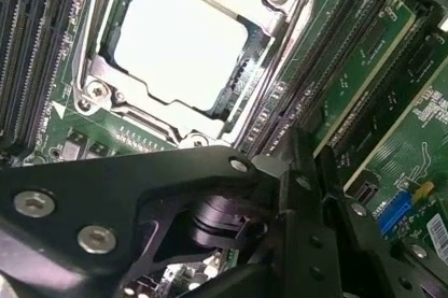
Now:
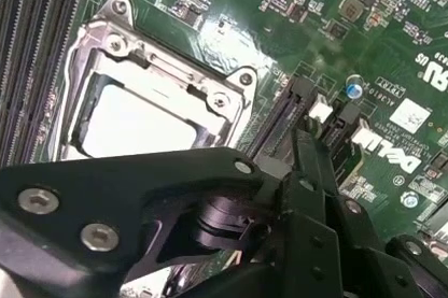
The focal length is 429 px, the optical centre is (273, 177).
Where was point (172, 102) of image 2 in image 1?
out of view
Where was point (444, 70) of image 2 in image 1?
out of view
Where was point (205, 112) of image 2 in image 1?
[259, 6]
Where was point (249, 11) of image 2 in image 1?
out of view
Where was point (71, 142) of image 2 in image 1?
[99, 52]
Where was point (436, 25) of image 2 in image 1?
out of view
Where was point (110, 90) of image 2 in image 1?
out of view
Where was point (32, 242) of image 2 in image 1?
on the gripper
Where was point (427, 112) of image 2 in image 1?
out of view
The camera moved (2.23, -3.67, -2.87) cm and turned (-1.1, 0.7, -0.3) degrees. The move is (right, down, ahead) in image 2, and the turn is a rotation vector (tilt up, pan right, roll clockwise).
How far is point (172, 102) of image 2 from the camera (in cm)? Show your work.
Match in image 1: out of view, so can't triangulate
Depth by eye: about 17.8 cm
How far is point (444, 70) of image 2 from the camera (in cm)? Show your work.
Match in image 1: out of view, so can't triangulate
Depth by eye: about 16.7 cm
